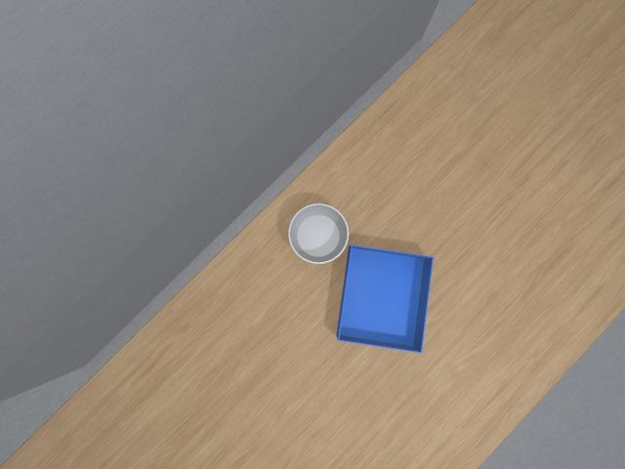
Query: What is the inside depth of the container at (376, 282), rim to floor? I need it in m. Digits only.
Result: 0.052
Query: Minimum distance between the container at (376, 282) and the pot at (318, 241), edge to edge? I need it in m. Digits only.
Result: 0.008
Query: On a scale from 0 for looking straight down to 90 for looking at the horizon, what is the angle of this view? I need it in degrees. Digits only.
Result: 5
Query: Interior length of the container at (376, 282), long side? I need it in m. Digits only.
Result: 0.170
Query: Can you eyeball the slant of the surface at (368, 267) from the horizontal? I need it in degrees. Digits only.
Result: 0
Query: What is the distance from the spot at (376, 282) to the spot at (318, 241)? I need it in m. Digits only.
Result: 0.138
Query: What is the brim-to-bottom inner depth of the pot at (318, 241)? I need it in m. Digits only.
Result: 0.047
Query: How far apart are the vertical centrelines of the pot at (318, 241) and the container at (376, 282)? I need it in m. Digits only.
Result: 0.171
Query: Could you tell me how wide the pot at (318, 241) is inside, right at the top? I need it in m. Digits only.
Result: 0.106
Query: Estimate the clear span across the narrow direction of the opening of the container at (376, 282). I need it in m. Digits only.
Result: 0.148
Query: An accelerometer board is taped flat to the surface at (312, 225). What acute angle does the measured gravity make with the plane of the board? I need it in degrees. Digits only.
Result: 90
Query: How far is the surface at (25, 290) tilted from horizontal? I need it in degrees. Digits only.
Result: 90
